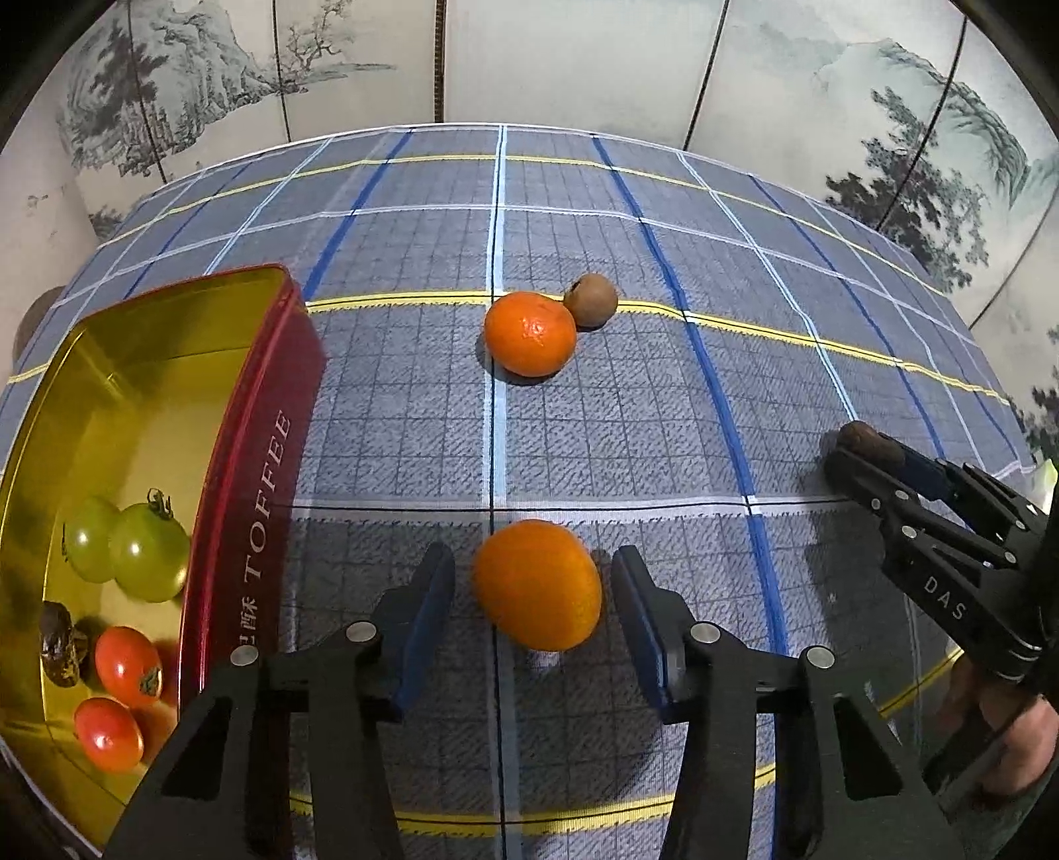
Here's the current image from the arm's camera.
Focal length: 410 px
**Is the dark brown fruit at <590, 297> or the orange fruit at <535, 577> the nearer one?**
The orange fruit is closer to the camera.

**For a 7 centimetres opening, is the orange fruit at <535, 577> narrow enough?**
Yes

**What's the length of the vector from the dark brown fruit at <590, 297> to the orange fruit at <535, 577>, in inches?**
Approximately 5.0 inches.

